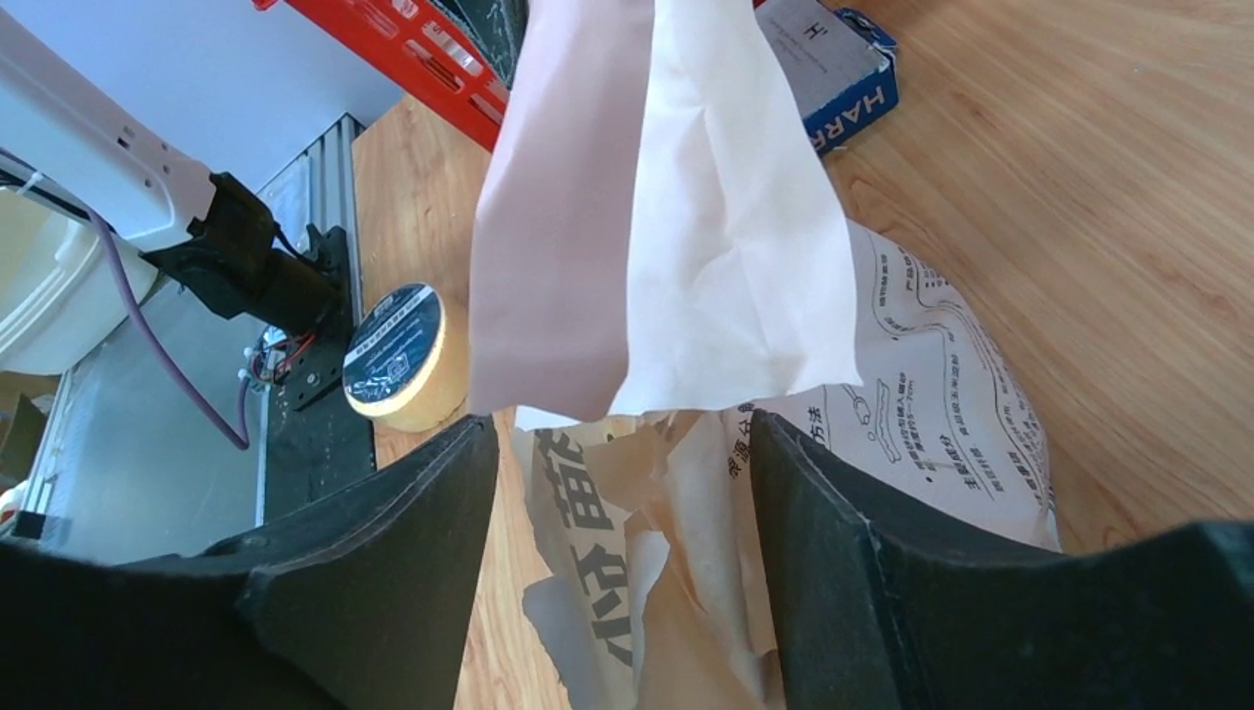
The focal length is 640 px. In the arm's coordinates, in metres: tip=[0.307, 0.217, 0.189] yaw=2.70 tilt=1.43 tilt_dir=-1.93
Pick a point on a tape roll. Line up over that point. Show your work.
Tape roll: at (407, 363)
Spot straight below the gripper: (798, 568)
Error right in the picture ≈ -0.238 m
Error up in the picture ≈ 0.152 m
Picture right, in the arm's axes = (cos(yaw), sin(yaw)) = (cos(2.70), sin(2.70)) = (-0.904, 0.427)
Picture up, in the arm's axes = (-sin(yaw), cos(yaw)) = (-0.427, -0.904)
Move = error right · picture right + error up · picture up = -0.238 · (-0.904, 0.427) + 0.152 · (-0.427, -0.904) = (0.150, -0.239) m
Target = tip + move = (0.307, 0.217) + (0.150, -0.239) = (0.457, -0.022) m
Distance to move = √(0.150² + (-0.239)²) = 0.282 m
Lined up before moving (within 0.02 m)? 0.282 ≥ 0.02, so no
